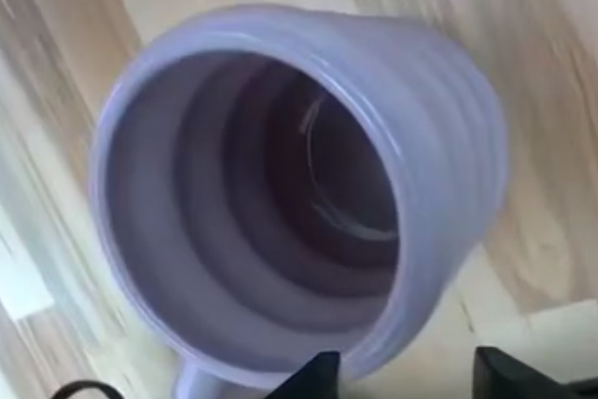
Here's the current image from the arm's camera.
A gripper closing on the ribbed lavender mug needs an opening of about 8.0 cm.
From the viewpoint of this photo, the ribbed lavender mug is 20.5 cm away.
